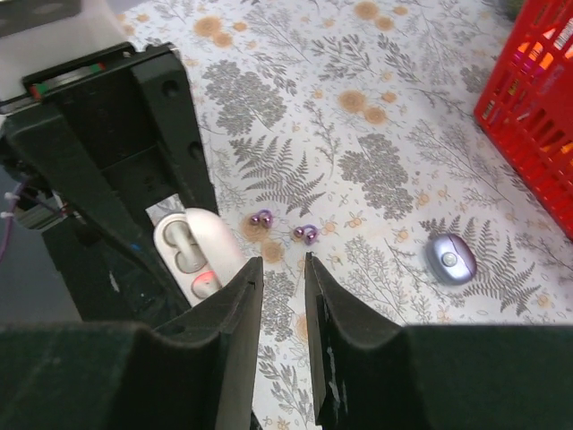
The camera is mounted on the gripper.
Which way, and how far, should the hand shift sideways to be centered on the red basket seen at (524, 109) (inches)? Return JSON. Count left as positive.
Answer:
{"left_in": -10.9}
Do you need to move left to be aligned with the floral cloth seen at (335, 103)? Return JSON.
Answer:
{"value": false}
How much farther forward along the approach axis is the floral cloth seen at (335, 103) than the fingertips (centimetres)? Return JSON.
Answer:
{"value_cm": 38.5}
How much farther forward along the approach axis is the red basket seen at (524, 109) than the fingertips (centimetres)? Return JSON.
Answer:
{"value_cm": 27.7}
